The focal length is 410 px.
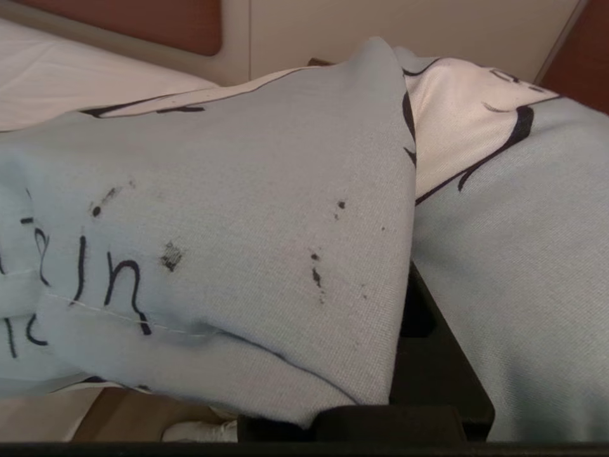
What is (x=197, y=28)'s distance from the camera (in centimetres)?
81.1

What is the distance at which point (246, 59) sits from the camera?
0.837 meters

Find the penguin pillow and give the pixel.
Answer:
(257, 209)

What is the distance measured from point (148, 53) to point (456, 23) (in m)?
0.633

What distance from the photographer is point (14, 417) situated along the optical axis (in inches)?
21.94

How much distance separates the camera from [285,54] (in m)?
0.800

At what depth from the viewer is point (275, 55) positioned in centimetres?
81.0

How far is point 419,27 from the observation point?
27.38 inches

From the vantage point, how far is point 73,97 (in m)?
0.780

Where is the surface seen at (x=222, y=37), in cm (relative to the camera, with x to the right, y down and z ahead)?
(-16.3, -37.8, 81.8)

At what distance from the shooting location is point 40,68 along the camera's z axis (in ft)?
2.702

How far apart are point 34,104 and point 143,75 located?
0.675ft

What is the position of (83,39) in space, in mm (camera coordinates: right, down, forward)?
(-490, -417, 915)

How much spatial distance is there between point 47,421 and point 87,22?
0.774 m
